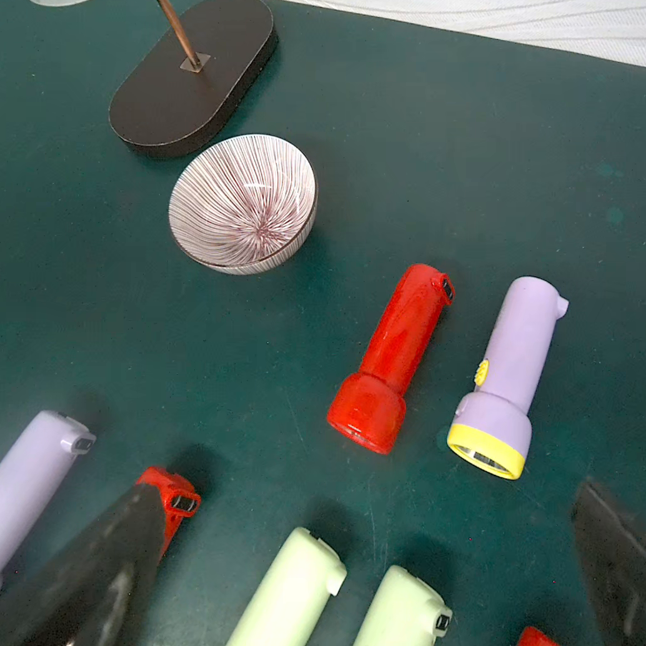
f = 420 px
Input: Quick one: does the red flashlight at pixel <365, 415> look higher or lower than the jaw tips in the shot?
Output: Higher
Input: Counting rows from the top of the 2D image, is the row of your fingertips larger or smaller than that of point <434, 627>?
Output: Smaller
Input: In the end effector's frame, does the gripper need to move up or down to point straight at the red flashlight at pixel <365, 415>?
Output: Down
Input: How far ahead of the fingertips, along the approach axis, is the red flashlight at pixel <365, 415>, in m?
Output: About 0.132 m
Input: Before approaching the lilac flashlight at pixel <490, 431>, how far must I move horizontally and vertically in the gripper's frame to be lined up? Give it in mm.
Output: 75 mm to the right and 103 mm down
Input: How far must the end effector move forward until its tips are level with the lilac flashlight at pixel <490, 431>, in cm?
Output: About 12.0 cm
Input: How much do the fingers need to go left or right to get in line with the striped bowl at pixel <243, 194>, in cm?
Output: 10.1 cm to the left
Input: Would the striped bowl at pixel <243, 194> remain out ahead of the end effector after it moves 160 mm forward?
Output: Yep
